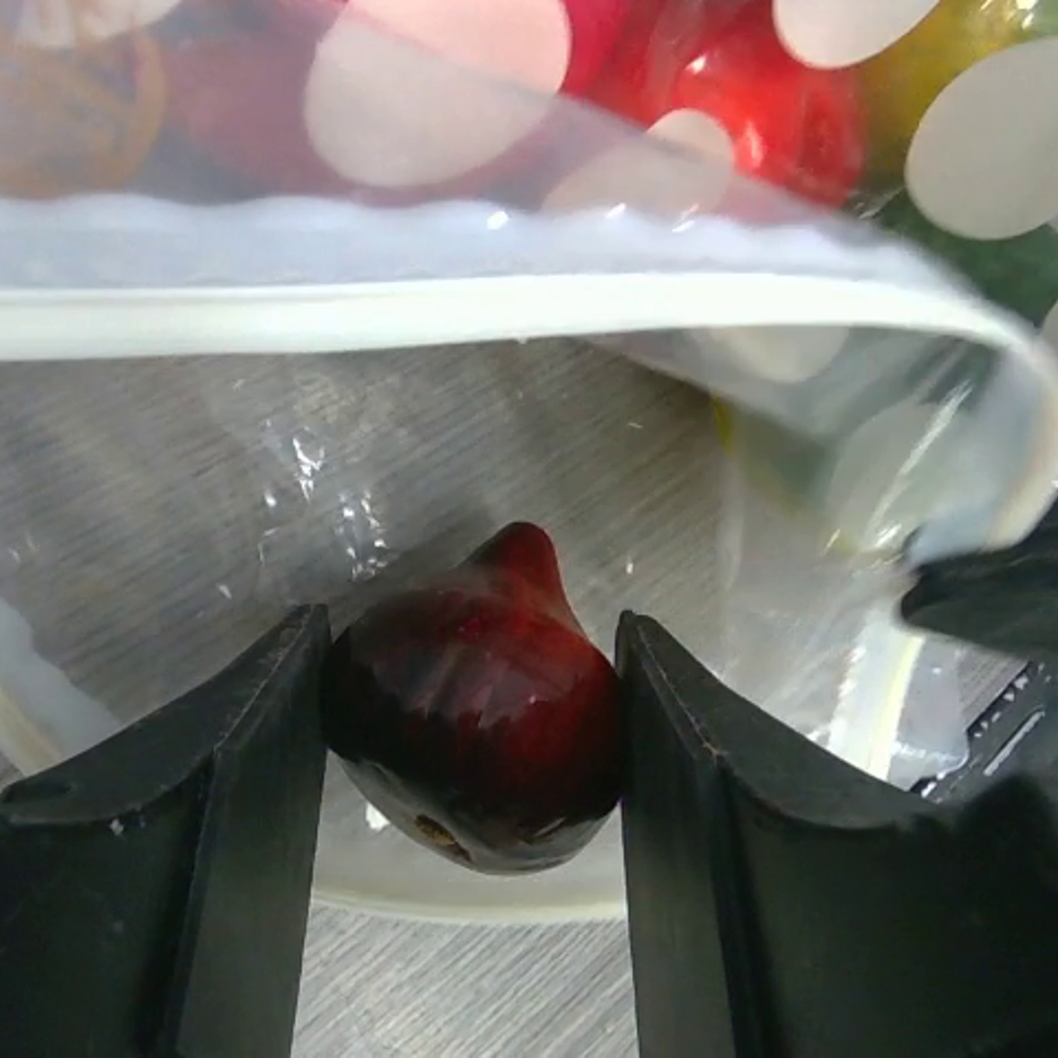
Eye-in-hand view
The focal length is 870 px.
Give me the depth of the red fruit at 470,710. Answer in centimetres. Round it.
Around 12 centimetres
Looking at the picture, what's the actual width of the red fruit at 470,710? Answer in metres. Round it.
Around 0.04 metres
